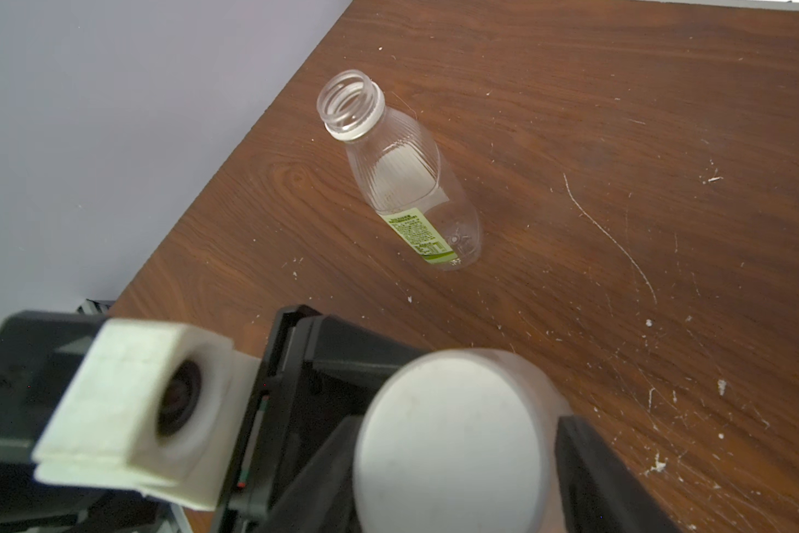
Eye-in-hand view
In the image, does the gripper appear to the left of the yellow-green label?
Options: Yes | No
No
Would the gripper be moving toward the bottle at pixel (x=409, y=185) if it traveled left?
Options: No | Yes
Yes
